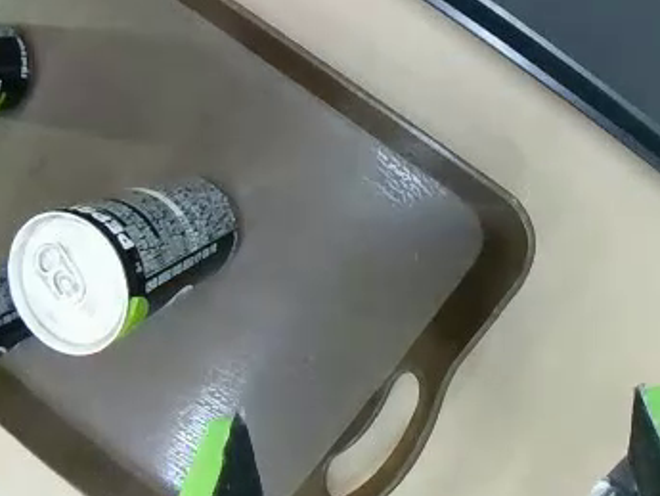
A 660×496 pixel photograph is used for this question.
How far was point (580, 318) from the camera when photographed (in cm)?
32.0

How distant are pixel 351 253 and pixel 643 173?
0.477 ft

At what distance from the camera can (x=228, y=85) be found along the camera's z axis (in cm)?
32.7

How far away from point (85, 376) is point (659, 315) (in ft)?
1.047

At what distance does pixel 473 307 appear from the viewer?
31.5 cm

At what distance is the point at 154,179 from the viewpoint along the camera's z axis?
0.347m

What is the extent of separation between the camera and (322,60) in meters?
0.305

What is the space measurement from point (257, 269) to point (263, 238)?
16 millimetres

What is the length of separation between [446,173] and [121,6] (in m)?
0.185

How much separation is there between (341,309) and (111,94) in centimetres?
16.1

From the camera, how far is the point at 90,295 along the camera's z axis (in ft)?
0.762

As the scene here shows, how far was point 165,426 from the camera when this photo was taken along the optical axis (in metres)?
0.385

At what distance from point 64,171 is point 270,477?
8.04 inches

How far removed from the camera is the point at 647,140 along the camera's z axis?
287 millimetres

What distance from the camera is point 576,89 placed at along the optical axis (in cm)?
28.9

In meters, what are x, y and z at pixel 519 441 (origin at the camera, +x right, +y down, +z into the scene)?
(0.098, 0.102, 0.344)

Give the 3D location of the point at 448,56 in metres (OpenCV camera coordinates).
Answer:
(0.053, -0.088, 0.303)

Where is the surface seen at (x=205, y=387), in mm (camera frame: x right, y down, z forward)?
(-69, 76, 372)
